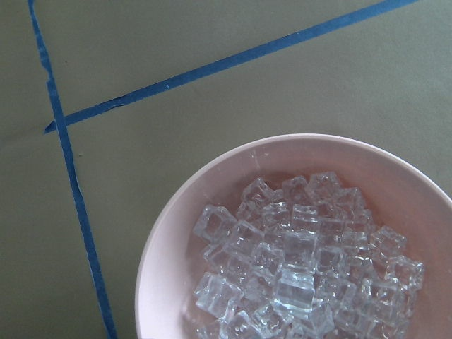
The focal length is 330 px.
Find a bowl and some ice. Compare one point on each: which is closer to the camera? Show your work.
Bowl: pixel (405, 201), depth: about 20.7 cm
Ice: pixel (214, 225), depth: about 25.1 cm
Comparison: 20.7 < 25.1
Closer to the camera: bowl
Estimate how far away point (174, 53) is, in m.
0.312
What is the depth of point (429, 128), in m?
0.275
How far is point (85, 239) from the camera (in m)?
0.313
